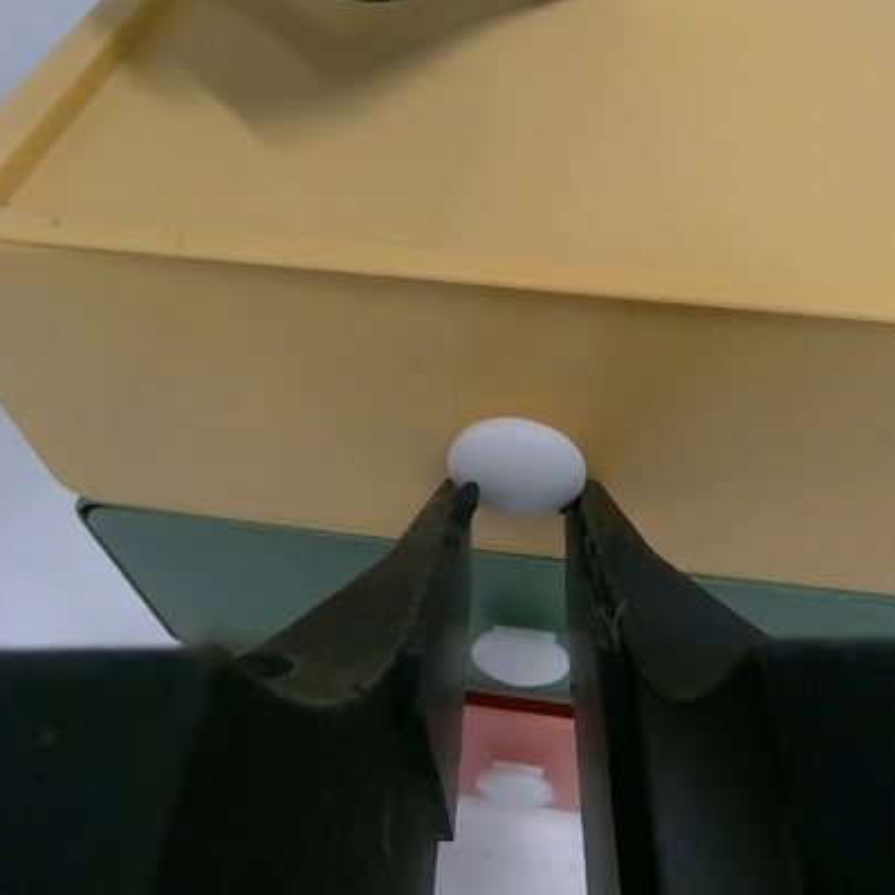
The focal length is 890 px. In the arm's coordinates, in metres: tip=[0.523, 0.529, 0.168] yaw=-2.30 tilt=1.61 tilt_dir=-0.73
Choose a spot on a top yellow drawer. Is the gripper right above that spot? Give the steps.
Top yellow drawer: at (539, 382)
Going straight down, the gripper lands at: (514, 501)
Error right in the picture ≈ 0.004 m
Error up in the picture ≈ 0.001 m
Picture right, in the arm's axes = (cos(yaw), sin(yaw)) = (cos(-2.30), sin(-2.30)) = (-0.666, -0.746)
Picture up, in the arm's axes = (-sin(yaw), cos(yaw)) = (0.746, -0.666)
Move = error right · picture right + error up · picture up = 0.004 · (-0.666, -0.746) + 0.001 · (0.746, -0.666) = (-0.002, -0.004) m
New position = tip + move = (0.523, 0.529) + (-0.002, -0.004) = (0.521, 0.525) m
Length of the move = √((-0.002)² + (-0.004)²) = 0.004 m
Lined up (within 0.02 m)? 0.004 < 0.02, so yes
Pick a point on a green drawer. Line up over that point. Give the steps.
Green drawer: at (250, 570)
Going straight down, the gripper lands at: (514, 501)
Error right in the picture ≈ -0.055 m
Error up in the picture ≈ 0.011 m (measured parallel to the ground, though from here the point appears below the landing spot)
Picture right, in the arm's axes = (cos(yaw), sin(yaw)) = (cos(-2.30), sin(-2.30)) = (-0.666, -0.746)
Picture up, in the arm's axes = (-sin(yaw), cos(yaw)) = (0.746, -0.666)
Move = error right · picture right + error up · picture up = -0.055 · (-0.666, -0.746) + 0.011 · (0.746, -0.666) = (0.045, 0.034) m
New position = tip + move = (0.523, 0.529) + (0.045, 0.034) = (0.568, 0.563) m
Length of the move = √(0.045² + 0.034²) = 0.056 m
Already lined up (within 0.02 m)? 0.056 ≥ 0.02, so no
